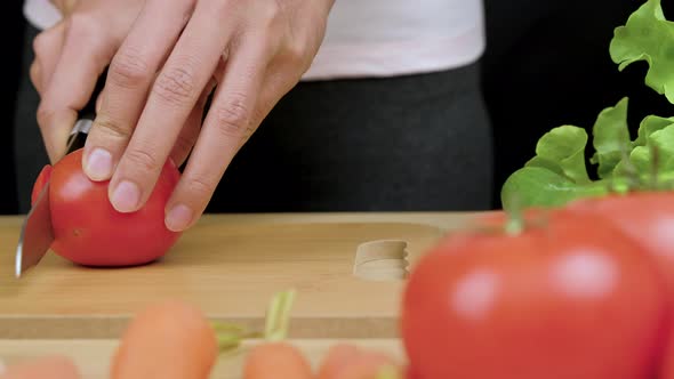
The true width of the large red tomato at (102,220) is 69 mm.
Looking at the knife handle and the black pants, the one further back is the black pants.
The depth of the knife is 886 mm.
